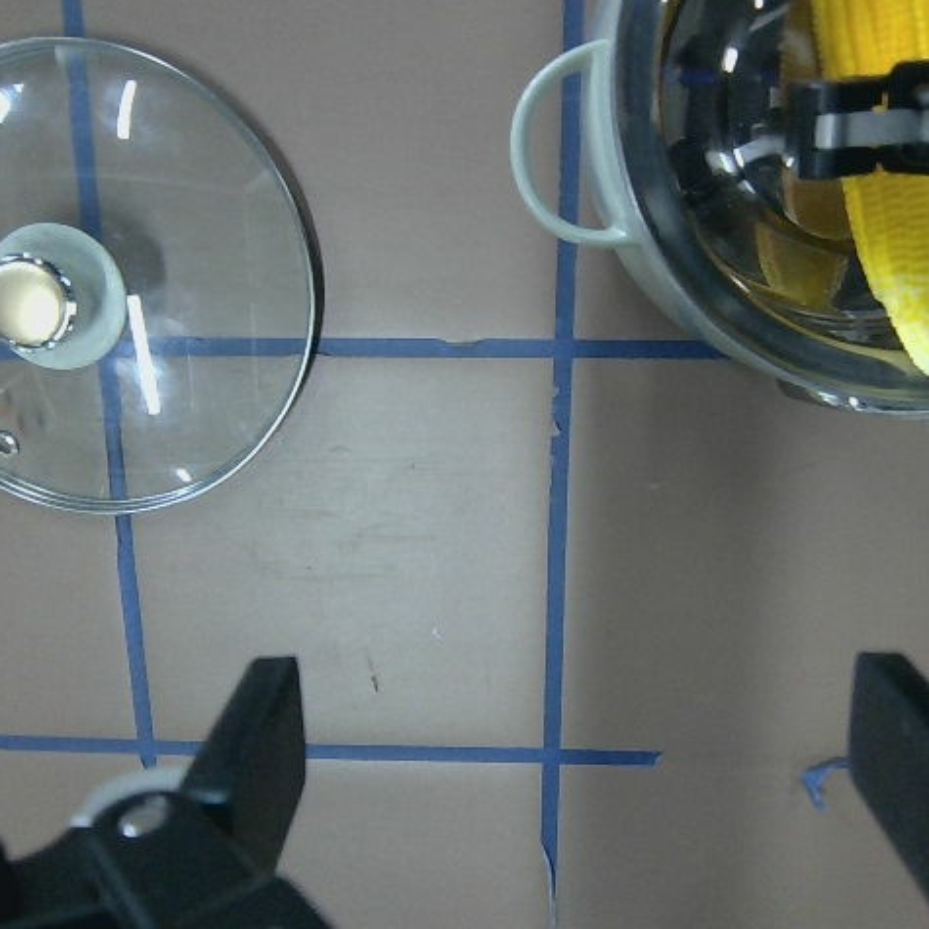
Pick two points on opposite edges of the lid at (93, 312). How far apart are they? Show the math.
True size ≈ 24.0 cm
Endpoints: (93, 42), (93, 511)
Size in the image = 511 - 42 = 469 px
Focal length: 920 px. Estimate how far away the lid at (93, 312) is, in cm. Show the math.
Distance from the camera = focal length × true size / size in the image = 920 × 24.0 / 469 = 47.1 cm
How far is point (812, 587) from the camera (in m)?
0.502
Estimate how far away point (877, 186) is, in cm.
30.3
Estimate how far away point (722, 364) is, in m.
0.472
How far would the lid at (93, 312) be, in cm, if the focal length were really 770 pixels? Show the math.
Distance from the camera = focal length × true size / size in the image = 770 × 24.0 / 469 = 39.4 cm
